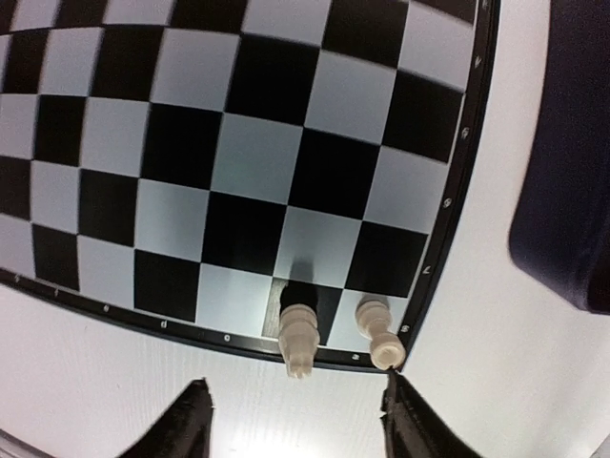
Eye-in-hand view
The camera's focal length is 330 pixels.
Comparing how far point (x=328, y=310) and point (x=423, y=131) are from the camera, the nearer is point (x=423, y=131).
For point (x=224, y=85) versus point (x=257, y=434), closer to the camera is point (x=224, y=85).
Of point (x=300, y=75) and point (x=304, y=441), the camera is farther from point (x=304, y=441).
Looking through the camera, point (x=90, y=280) is about 13.7 cm away.
Point (x=90, y=280) and point (x=304, y=441) sit about 16.8 cm from each other.
